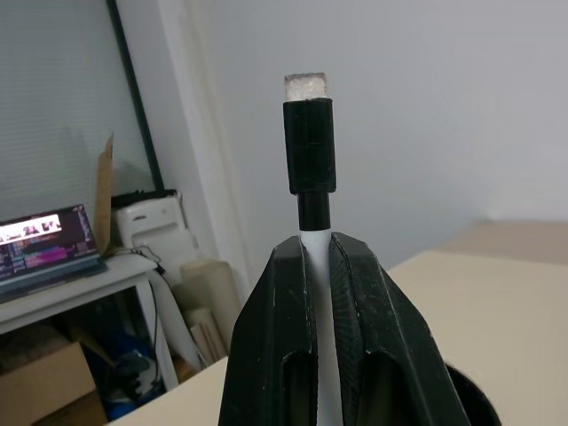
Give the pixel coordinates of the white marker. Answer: x=310, y=177
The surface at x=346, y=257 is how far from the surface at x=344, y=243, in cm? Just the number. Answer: 0.8
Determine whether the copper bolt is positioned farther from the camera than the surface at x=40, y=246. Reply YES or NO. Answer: Copper bolt not visible
